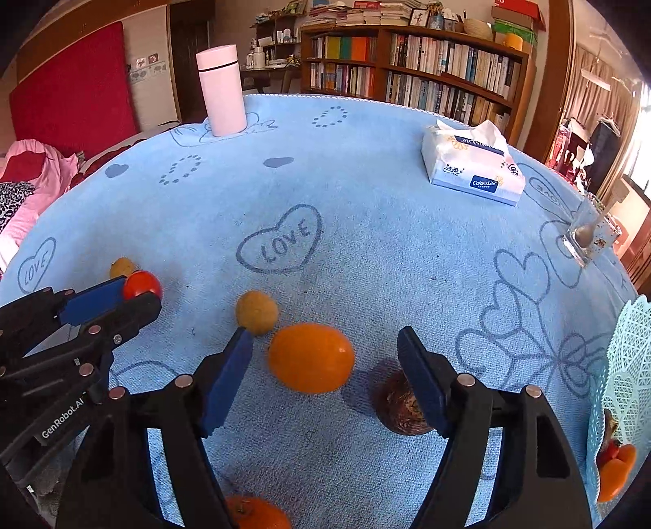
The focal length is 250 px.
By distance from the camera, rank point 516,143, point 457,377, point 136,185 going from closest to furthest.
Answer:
point 457,377, point 136,185, point 516,143

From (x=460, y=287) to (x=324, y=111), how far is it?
364mm

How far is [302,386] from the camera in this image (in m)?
0.111

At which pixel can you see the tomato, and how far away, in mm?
[141, 285], 117 mm

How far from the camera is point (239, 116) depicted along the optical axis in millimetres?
348

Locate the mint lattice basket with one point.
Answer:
(627,366)

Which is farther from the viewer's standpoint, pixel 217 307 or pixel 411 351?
pixel 217 307

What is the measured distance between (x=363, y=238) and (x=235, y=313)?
0.113 m

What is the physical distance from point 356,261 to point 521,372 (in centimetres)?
15.0

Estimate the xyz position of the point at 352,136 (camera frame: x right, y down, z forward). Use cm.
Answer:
(4.3, -18.7, 32.4)

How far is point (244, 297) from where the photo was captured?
144 mm

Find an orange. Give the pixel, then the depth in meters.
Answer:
[311, 357], 0.110 meters

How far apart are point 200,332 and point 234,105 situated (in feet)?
1.172

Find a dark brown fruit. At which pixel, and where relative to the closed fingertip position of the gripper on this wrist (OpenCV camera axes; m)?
(401,407), offset (0.037, 0.032, -0.026)

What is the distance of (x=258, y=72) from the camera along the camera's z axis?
5.539 feet

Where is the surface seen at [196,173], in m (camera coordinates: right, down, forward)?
(-0.149, -0.110, 0.255)

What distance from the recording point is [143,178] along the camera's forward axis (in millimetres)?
244

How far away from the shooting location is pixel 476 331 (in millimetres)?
145

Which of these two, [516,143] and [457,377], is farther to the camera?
[516,143]

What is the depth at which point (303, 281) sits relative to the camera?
0.173 metres

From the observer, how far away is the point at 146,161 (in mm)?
261
